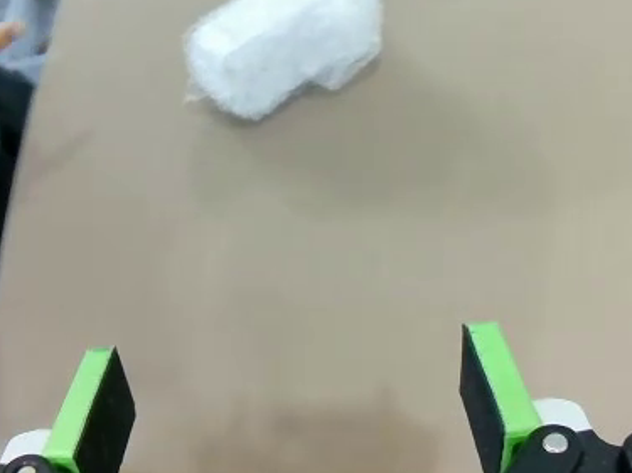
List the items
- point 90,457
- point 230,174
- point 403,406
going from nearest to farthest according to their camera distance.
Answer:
point 90,457
point 403,406
point 230,174

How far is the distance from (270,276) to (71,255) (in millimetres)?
172

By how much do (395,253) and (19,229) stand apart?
0.323m

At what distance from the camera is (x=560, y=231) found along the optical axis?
0.444 metres

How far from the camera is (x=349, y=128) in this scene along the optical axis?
48.6cm

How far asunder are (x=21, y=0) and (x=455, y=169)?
1634 millimetres

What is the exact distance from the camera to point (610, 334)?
0.419m

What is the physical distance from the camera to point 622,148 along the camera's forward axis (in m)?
0.454

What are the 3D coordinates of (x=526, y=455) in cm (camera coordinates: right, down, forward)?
(3.5, 3.7, 9.5)

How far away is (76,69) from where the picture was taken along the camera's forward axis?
0.536 meters

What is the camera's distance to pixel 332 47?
44.9 centimetres

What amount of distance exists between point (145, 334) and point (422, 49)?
326 millimetres

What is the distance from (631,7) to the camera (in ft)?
1.591

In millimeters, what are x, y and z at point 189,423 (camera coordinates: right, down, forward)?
(-93, 141, 438)

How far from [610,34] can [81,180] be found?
0.485 metres

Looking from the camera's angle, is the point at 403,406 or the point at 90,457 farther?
the point at 403,406

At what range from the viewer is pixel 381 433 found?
16.60 inches

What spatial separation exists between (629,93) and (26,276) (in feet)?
1.766

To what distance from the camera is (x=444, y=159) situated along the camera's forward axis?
1.545 feet

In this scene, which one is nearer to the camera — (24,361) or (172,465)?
(172,465)

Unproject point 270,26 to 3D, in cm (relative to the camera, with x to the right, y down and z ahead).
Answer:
(-3.2, -15.2, 42.4)

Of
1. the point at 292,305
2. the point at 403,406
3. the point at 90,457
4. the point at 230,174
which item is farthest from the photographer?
the point at 230,174
